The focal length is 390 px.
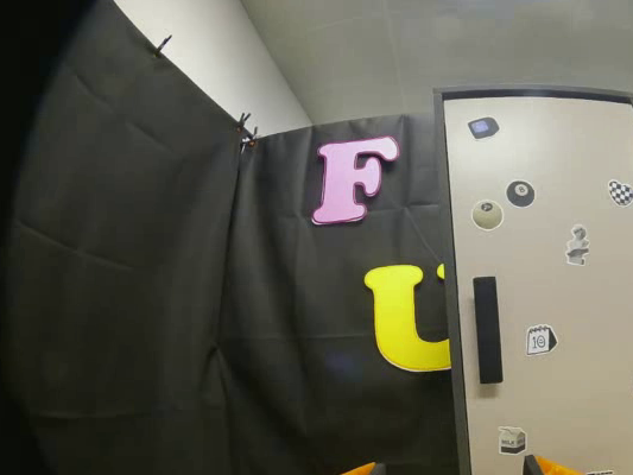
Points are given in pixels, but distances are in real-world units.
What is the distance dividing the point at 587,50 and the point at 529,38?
45.7cm

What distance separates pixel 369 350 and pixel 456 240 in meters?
0.608

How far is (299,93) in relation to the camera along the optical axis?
10.855ft

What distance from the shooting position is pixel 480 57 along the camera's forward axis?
7.881ft

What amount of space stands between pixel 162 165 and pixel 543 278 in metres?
1.220

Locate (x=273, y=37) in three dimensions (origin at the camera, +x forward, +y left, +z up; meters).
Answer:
(2.662, 0.509, 1.804)

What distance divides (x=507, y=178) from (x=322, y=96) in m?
3.065

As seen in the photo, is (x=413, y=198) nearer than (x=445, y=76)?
Yes

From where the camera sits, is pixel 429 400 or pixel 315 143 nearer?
pixel 429 400

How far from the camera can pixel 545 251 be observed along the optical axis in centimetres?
51.2

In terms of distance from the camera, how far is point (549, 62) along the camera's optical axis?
7.200 ft

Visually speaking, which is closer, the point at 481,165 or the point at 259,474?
the point at 481,165

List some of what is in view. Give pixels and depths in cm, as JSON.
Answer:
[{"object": "black handle", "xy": [487, 329], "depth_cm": 49.1}, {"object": "tall grey cabinet", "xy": [570, 323], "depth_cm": 46.3}]

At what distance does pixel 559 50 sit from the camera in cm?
205.1

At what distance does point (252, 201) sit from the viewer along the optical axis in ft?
4.684

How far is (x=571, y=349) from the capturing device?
450 mm

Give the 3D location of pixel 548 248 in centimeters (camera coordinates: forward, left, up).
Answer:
(51.1, -36.0, -1.4)

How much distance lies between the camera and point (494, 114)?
614mm
